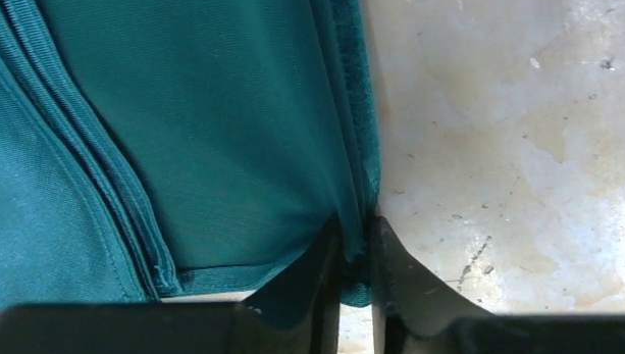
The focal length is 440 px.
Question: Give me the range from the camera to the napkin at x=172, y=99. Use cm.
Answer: I'd estimate 13.2 centimeters.

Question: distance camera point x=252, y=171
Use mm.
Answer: The depth is 140 millimeters.

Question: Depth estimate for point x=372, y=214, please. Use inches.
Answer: Roughly 5.7 inches.

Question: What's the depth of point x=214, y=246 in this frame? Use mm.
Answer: About 164 millimeters from the camera.

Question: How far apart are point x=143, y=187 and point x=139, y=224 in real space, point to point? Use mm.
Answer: My estimate is 16 millimeters.

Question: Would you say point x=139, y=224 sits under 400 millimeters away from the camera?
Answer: Yes.

